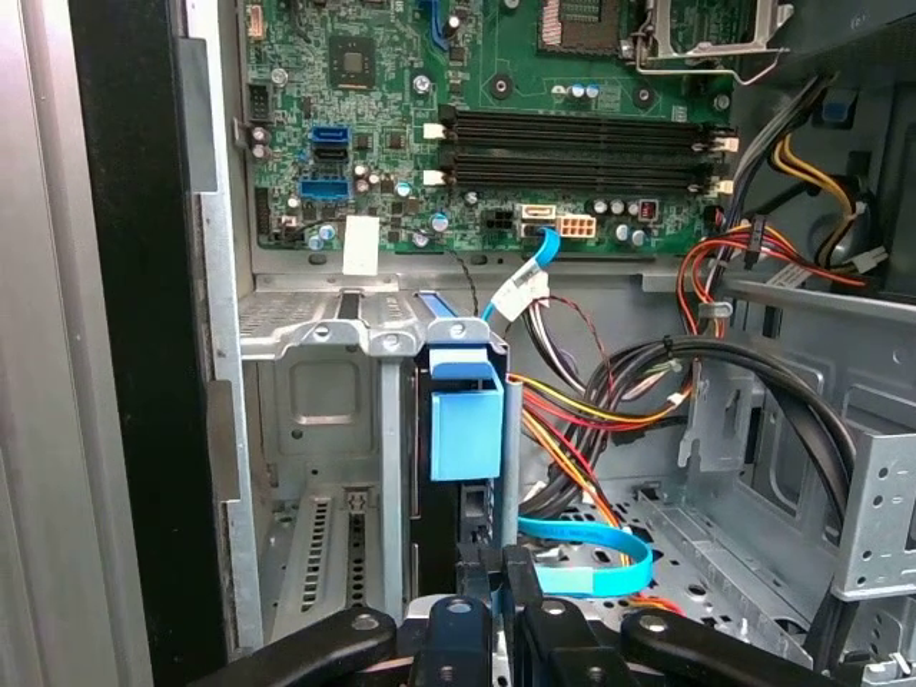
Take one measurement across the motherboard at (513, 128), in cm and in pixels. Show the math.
Real span ≈ 23.7 cm
Endpoints: (246, 128), (727, 128)
Apparent span = 727 − 246 = 481 px
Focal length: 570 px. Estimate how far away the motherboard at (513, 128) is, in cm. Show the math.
Depth = focal length × real span ÷ apparent span = 570 × 23.7 ÷ 481 = 28.1 cm
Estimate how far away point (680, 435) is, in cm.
35.2
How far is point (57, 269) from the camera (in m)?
0.278
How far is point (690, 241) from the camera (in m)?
0.310
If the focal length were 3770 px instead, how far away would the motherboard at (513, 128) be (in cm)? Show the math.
Depth = focal length × real span ÷ apparent span = 3770 × 23.7 ÷ 481 = 185.8 cm
